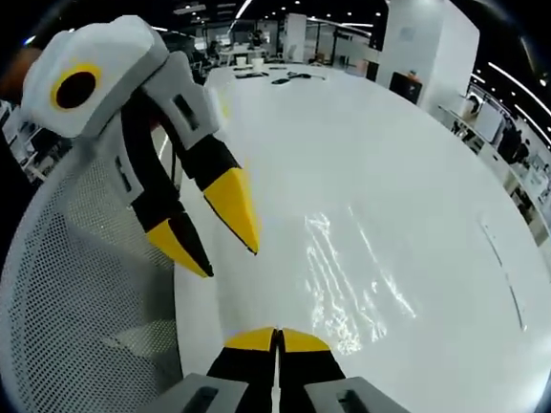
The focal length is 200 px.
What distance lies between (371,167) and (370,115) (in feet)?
1.123

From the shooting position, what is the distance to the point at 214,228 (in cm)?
23.3

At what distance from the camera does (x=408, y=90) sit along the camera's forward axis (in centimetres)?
170.5

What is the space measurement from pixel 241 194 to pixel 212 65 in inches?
204.74

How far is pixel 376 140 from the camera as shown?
0.429m

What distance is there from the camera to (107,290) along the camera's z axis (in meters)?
0.132

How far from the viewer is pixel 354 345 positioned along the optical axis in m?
0.146

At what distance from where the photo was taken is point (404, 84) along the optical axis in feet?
5.617

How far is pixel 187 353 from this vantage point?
13.4 cm

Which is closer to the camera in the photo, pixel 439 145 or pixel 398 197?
pixel 398 197

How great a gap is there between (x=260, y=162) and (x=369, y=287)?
9.67 inches

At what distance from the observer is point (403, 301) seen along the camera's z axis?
17.5 cm

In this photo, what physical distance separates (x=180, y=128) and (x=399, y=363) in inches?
10.57

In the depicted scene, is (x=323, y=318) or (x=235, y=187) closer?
(x=235, y=187)

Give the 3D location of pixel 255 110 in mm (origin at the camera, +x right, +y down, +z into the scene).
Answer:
(-53, -260, 497)

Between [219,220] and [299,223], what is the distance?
0.323ft

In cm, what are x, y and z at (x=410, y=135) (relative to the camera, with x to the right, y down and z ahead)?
(42.0, -24.0, 50.5)

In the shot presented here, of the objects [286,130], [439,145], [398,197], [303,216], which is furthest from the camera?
[439,145]

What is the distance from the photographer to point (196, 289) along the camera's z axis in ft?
0.590

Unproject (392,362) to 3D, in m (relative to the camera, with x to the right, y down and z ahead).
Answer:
(0.120, 0.151, 0.129)

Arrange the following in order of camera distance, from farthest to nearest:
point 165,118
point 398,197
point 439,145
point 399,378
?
point 439,145, point 398,197, point 399,378, point 165,118

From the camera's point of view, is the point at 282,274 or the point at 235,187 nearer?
the point at 235,187

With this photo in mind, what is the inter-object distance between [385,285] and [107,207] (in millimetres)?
332
